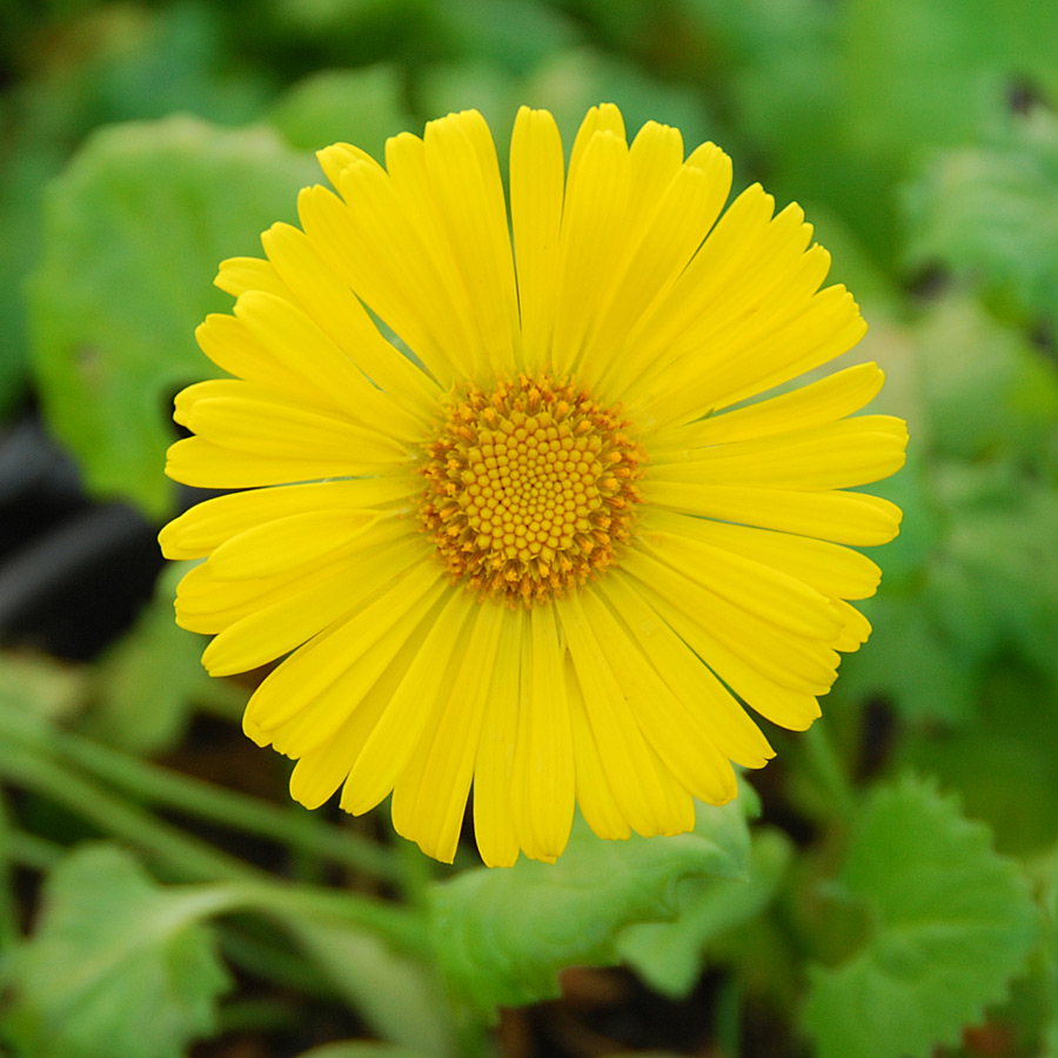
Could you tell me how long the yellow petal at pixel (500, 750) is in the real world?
~0.7 inches.
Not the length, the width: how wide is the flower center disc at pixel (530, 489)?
~0.6 inches.
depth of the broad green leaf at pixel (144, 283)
~5.9 inches.
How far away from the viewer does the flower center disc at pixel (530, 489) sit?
~5.0 inches.
